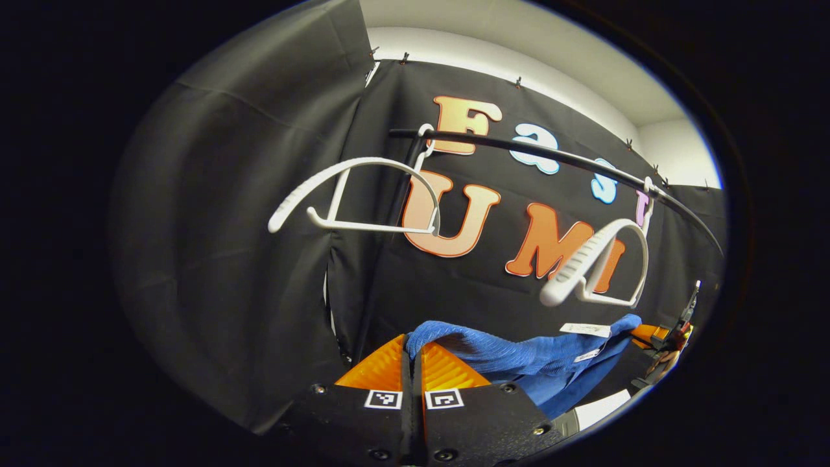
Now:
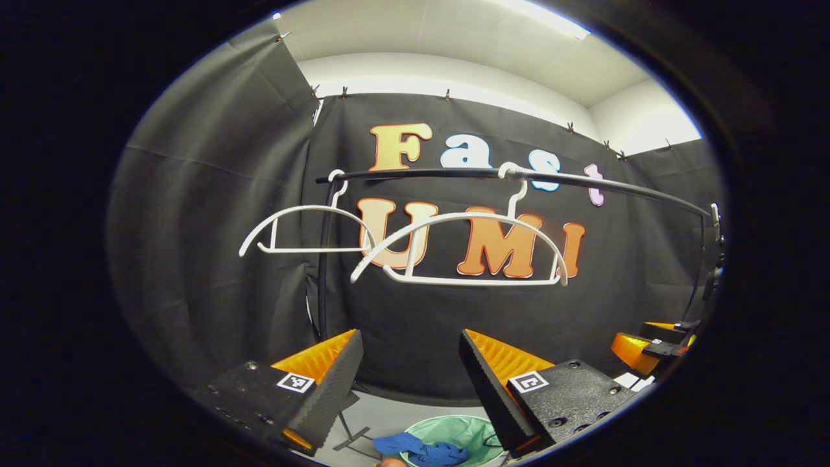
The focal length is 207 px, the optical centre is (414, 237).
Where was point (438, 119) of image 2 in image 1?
[507, 103]
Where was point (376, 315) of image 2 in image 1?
[402, 303]
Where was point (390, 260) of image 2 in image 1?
[435, 245]
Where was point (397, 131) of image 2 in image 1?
[465, 105]
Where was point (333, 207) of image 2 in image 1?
[415, 170]
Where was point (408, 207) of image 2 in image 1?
[468, 189]
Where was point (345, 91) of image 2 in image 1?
[406, 57]
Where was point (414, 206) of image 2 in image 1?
[475, 189]
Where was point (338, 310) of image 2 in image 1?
[358, 291]
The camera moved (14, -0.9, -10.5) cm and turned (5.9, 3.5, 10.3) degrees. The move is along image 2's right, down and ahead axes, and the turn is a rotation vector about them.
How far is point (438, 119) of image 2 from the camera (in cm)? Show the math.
In image 1: (507, 103)
Lens distortion: too large to triangulate
Estimated depth: about 87.6 cm
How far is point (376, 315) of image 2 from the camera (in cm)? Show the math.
In image 1: (402, 303)
Lens distortion: too large to triangulate
Estimated depth: about 88.6 cm
